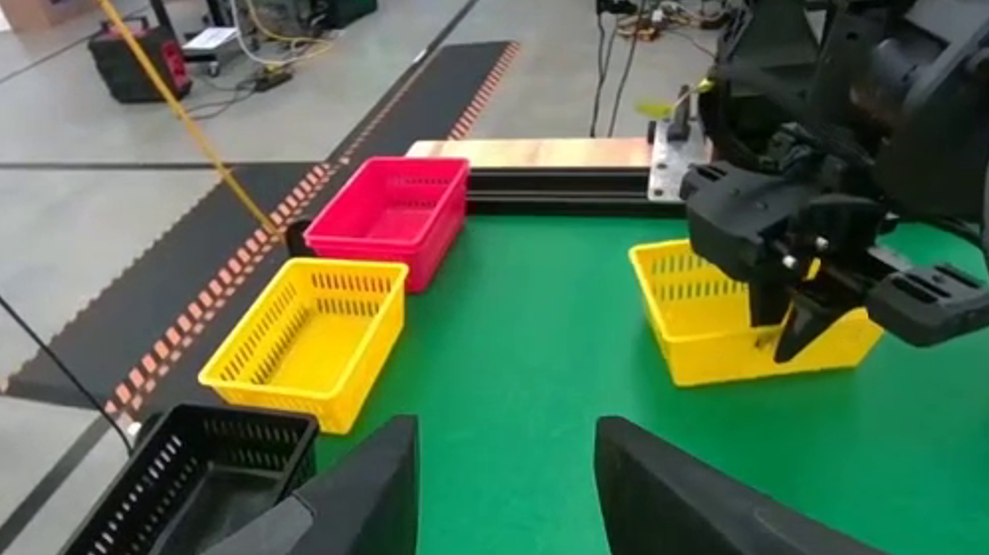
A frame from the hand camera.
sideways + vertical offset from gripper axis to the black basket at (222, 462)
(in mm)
left by 170 millimeters, down by 182 millimeters

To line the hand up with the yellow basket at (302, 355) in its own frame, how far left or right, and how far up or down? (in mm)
left by 131 millimeters, down by 139 millimeters

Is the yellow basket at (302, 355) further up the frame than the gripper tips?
yes

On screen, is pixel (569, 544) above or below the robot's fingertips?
below

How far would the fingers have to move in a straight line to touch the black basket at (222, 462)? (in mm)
393 millimeters

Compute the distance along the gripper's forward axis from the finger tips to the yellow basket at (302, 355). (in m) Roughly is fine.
0.40 meters

